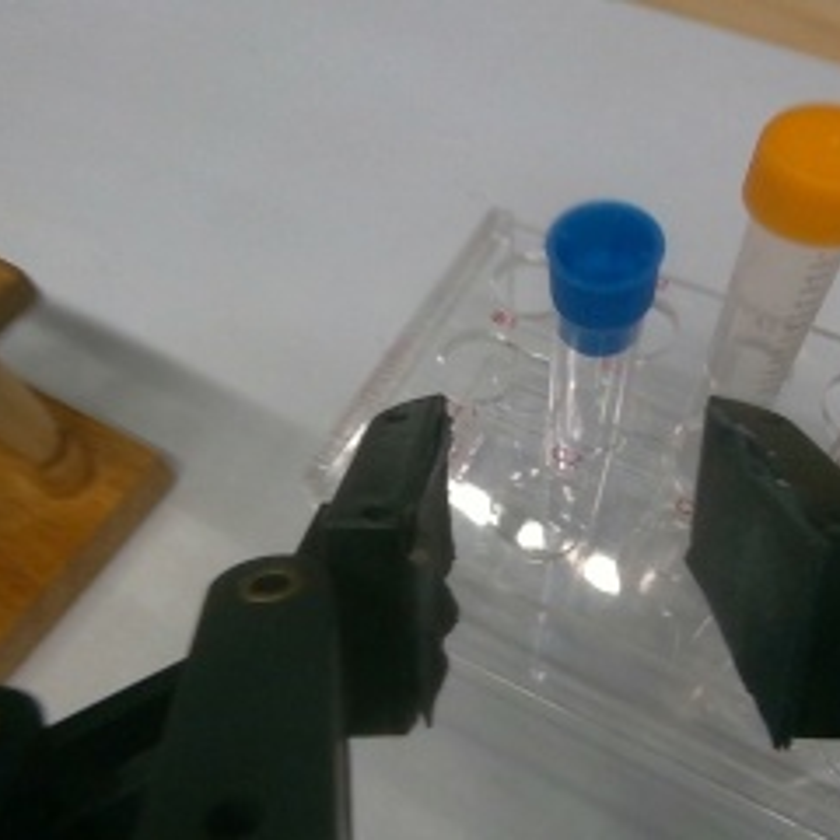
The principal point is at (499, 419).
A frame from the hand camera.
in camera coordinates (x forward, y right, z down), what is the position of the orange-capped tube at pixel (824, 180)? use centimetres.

(10.7, 4.6, -3.4)

